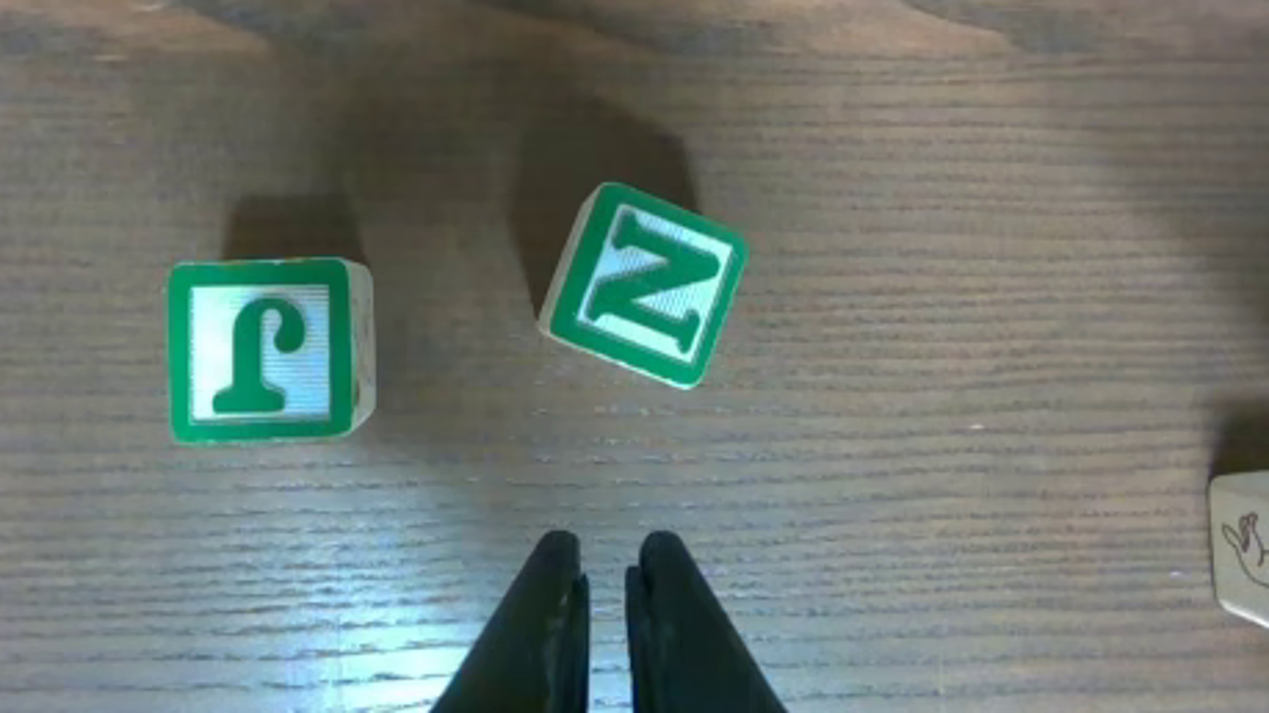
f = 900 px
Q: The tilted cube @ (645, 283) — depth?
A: Roughly 15.7 cm from the viewpoint.
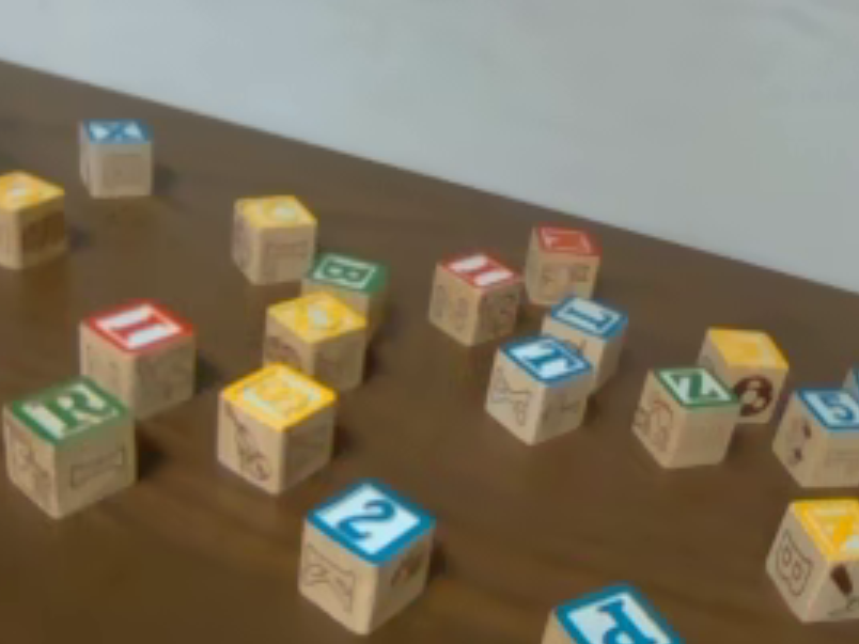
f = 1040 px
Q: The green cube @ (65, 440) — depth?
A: Roughly 32.4 cm from the viewpoint.
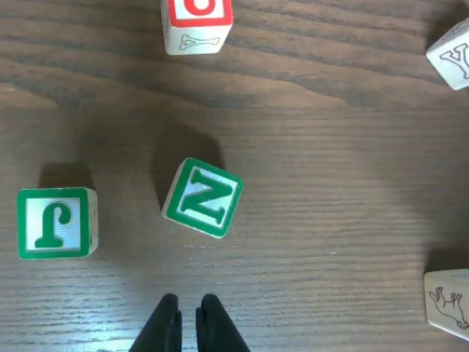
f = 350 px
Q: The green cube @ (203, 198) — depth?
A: Roughly 15.7 cm from the viewpoint.
